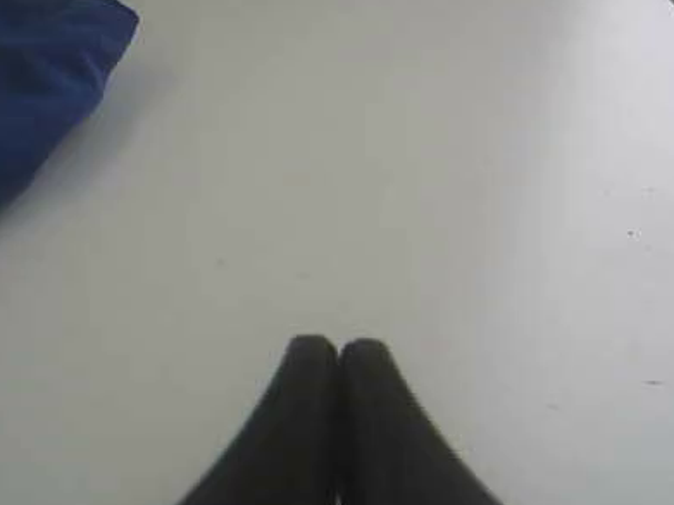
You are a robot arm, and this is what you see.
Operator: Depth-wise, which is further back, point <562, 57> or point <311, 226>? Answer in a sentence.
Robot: Point <562, 57> is further.
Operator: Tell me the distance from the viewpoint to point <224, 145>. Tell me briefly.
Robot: Around 16.4 inches.
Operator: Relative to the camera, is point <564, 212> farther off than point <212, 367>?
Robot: Yes
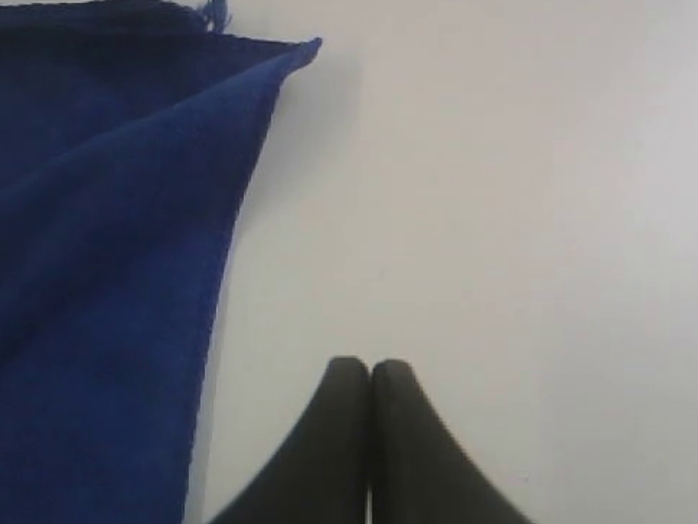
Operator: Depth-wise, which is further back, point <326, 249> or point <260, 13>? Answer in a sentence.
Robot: Point <260, 13> is further.
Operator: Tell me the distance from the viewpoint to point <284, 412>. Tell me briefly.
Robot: Around 8.1 inches.
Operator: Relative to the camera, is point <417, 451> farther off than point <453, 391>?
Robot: No
